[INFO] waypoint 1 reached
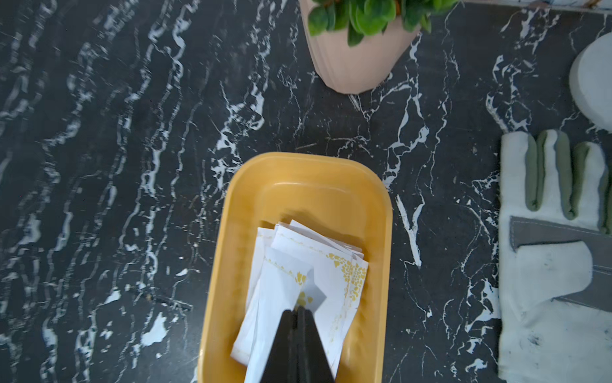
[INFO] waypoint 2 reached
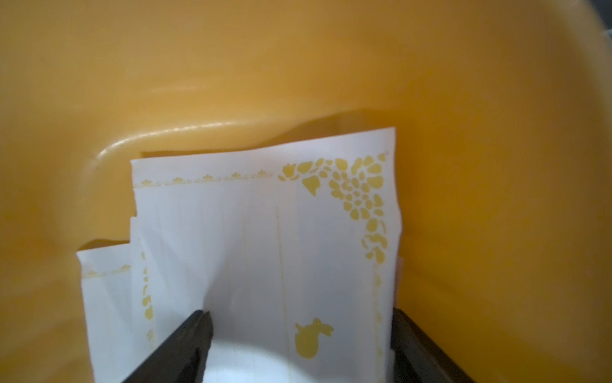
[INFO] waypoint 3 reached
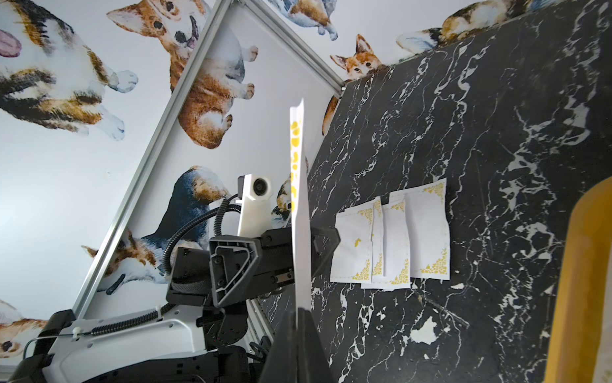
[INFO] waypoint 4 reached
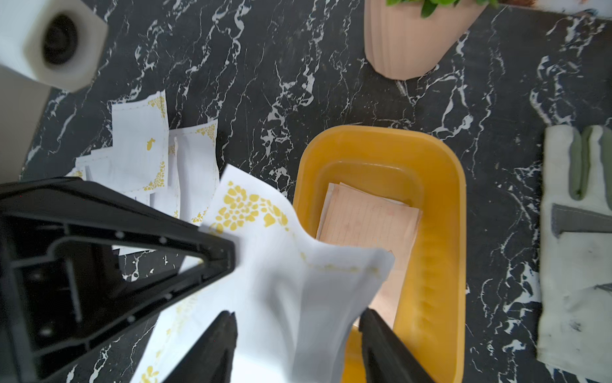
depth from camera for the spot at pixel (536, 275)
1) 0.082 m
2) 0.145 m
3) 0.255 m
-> 3) 0.255 m
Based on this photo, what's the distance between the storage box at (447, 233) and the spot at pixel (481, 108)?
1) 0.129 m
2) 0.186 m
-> 2) 0.186 m
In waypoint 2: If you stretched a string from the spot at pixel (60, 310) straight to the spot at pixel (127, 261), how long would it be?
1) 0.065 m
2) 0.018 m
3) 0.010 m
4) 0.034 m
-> 4) 0.034 m
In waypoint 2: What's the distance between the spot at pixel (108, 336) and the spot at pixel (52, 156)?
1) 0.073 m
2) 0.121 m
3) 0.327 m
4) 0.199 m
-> 1) 0.073 m
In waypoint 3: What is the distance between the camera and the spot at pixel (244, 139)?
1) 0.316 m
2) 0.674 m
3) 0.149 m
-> 2) 0.674 m
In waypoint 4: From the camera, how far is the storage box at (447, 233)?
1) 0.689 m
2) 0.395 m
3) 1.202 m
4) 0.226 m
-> 4) 0.226 m
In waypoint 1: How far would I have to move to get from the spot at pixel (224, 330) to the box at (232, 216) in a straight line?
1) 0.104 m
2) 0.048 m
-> 1) 0.104 m
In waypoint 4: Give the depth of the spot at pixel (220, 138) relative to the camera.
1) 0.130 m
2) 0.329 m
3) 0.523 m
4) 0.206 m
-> 2) 0.329 m
